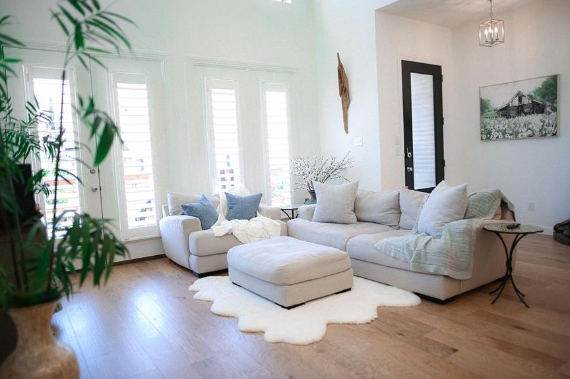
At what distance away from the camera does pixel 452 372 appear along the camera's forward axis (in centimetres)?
214

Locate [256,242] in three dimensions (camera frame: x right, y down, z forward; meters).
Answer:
(-0.26, 0.49, 3.82)

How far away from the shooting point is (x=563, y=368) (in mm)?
2136

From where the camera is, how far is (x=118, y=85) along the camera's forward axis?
471cm

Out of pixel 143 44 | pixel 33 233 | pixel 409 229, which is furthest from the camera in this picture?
pixel 143 44

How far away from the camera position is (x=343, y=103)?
5668 mm

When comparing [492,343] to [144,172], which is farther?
[144,172]

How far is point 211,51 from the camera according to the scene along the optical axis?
5.29m

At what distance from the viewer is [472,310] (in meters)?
2.97

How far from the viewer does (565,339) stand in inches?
96.4

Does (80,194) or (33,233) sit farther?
(80,194)

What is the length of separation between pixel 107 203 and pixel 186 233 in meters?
1.10

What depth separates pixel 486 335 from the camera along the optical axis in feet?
8.40

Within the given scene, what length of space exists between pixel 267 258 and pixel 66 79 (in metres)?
3.00

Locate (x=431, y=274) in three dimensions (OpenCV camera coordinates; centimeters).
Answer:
(109, 64, 312)

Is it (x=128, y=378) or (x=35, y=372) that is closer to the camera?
(x=35, y=372)

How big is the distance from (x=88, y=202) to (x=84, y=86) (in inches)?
49.0

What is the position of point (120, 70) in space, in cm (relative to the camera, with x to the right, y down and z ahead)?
(-185, -134, 472)

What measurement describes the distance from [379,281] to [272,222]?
1480 millimetres

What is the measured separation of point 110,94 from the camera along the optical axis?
466cm

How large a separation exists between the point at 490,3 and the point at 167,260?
16.2 feet

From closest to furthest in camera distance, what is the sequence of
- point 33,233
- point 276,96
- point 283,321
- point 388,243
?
point 33,233 → point 283,321 → point 388,243 → point 276,96

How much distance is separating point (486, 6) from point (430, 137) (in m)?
1.74
